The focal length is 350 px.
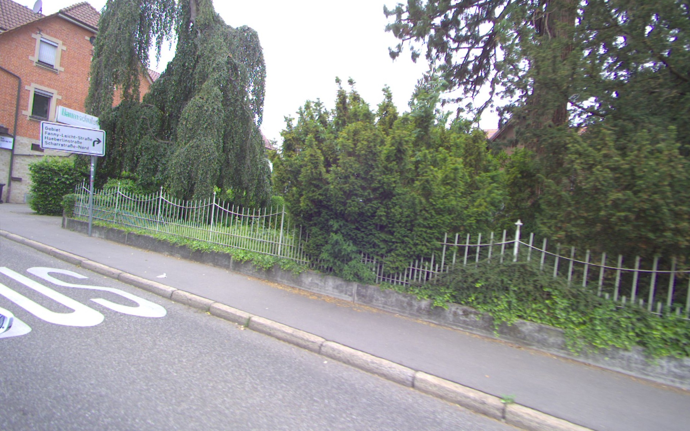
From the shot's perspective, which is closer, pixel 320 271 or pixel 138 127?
pixel 320 271

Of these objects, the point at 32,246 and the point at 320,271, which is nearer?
the point at 320,271

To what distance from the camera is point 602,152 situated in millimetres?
4612

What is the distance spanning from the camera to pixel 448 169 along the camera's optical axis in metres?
5.70

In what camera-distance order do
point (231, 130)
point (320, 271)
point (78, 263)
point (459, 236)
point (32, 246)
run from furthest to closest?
point (231, 130)
point (32, 246)
point (78, 263)
point (320, 271)
point (459, 236)

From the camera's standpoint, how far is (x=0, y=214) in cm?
1493

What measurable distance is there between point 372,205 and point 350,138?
1162mm

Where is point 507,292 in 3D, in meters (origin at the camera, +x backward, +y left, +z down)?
(-5.15, -2.34, 0.95)

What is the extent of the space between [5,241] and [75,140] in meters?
3.19

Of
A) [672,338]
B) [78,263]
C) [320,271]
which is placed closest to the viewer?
[672,338]

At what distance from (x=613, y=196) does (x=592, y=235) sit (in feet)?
2.34

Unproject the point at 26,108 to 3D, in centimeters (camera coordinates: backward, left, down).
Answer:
(-2021, 1824, -642)

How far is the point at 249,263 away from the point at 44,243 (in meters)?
5.72

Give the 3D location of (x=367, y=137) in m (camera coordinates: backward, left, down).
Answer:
(-5.42, -0.32, -1.29)

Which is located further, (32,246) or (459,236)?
(32,246)

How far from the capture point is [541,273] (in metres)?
4.94

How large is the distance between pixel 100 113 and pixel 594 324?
15.3 meters

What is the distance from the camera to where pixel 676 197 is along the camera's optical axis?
4.05m

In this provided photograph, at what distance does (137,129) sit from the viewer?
49.6ft

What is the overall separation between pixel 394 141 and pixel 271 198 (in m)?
11.6

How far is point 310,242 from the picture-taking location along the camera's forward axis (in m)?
6.93

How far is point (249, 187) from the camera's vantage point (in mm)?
16011

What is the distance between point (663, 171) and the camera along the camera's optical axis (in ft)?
12.9
